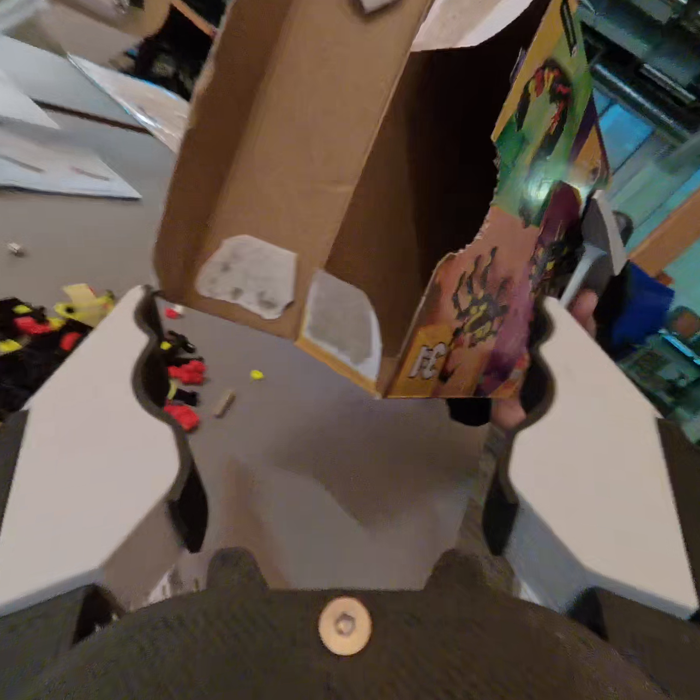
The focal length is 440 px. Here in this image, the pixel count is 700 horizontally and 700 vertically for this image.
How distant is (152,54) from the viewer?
2.200 metres

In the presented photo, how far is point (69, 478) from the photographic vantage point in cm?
7.3

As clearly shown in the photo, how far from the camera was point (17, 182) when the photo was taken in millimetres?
334

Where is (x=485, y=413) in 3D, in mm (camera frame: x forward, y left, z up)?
(298, -92, -42)

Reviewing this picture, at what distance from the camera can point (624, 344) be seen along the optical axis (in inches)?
90.64

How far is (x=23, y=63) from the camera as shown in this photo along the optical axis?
497 millimetres

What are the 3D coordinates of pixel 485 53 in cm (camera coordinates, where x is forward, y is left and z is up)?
(14.0, -4.5, 9.9)

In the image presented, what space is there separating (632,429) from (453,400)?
8.75 inches

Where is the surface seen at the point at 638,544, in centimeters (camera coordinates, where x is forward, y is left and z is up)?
(6.4, -4.1, -2.7)

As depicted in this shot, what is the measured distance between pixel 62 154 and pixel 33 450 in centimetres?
43.6

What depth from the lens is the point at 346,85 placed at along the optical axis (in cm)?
13.9

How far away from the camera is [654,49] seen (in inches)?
161.76

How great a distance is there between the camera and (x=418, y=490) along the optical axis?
0.367 meters

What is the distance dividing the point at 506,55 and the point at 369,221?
2.71 inches

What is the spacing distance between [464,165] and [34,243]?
0.982ft

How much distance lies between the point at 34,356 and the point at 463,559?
0.241 m

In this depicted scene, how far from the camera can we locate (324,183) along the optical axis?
0.148 metres
